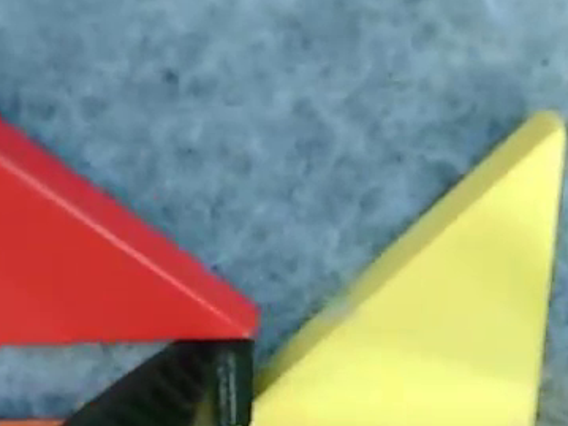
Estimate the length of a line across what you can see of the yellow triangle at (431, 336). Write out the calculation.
True size: about 3.7 cm
Endpoints: (307, 323), (541, 349)
Size in the image = sqrt((541 - 307)^2 + (349 - 323)^2) = 235 px
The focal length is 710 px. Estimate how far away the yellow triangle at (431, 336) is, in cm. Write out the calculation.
Depth = focal length * true size / size in the image = 710 * 3.7 / 235 = 11.2 cm
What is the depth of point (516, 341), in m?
0.110
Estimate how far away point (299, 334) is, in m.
0.116
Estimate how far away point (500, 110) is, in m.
0.100
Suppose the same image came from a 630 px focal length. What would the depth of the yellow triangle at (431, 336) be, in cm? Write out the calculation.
Depth = focal length * true size / size in the image = 630 * 3.7 / 235 = 9.9 cm
